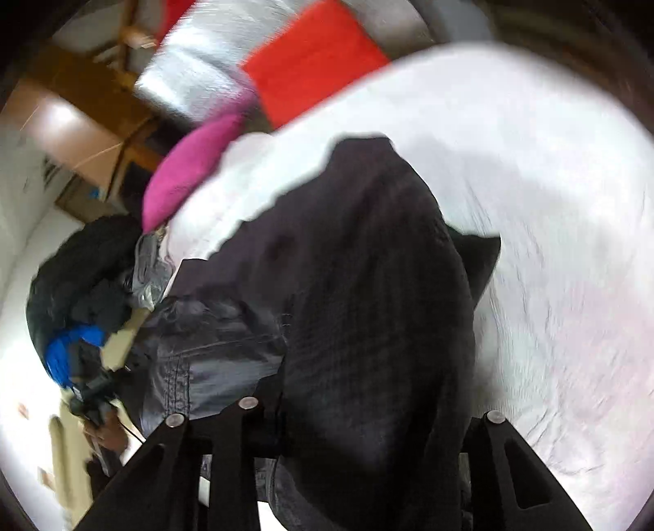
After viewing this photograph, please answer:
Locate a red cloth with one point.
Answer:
[315,57]

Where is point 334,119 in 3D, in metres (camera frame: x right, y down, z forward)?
(0.007, -0.297, 0.379)

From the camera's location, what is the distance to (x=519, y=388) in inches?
4.13

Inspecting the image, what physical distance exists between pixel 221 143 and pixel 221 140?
1.3 centimetres

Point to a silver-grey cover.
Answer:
(192, 70)

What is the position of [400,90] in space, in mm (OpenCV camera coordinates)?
(114, -319, 306)

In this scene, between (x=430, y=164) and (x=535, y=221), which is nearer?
(x=535, y=221)

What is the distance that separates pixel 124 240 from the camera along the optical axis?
2.132 ft

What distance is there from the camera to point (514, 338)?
0.390ft

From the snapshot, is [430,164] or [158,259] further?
[158,259]

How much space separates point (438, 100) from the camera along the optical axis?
23.9cm

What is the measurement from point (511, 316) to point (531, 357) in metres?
0.030

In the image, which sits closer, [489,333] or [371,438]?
[371,438]

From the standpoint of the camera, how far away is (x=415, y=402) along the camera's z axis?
0.077m

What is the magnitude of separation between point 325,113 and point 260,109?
1.575 feet

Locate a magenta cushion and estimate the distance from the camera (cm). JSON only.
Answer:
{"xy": [192, 172], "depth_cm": 51.9}

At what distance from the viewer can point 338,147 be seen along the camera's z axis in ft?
0.721

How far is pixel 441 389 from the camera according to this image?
0.253 feet

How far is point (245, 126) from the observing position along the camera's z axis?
68.2 cm

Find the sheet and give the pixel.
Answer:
(552, 204)

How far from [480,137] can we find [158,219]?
2.743ft
